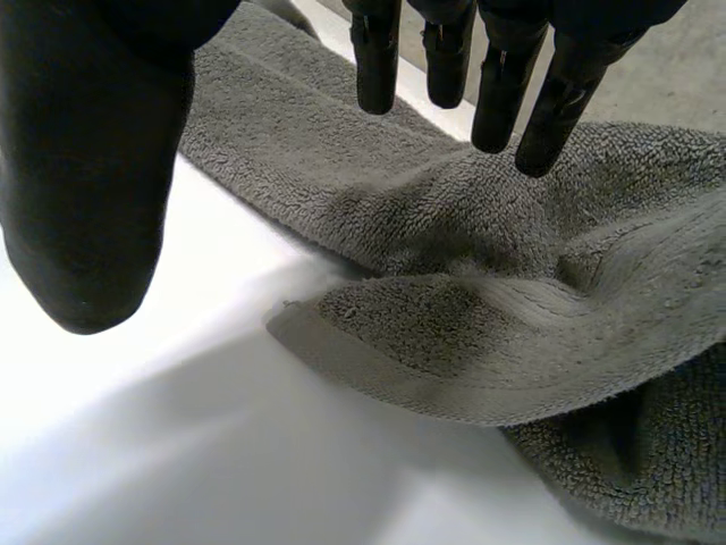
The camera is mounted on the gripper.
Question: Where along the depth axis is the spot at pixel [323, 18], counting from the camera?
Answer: Roughly 72.1 cm from the viewpoint.

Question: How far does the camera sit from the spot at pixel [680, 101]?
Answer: It's 53.7 cm away.

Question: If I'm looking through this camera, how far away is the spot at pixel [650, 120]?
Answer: Approximately 55.8 cm.

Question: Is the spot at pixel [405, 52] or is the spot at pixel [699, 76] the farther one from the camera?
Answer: I'd go with the spot at pixel [405, 52].

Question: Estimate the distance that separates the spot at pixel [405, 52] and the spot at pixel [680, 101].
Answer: Roughly 40.1 cm in a straight line.

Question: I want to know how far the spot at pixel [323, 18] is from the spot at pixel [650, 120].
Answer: roughly 50.5 cm

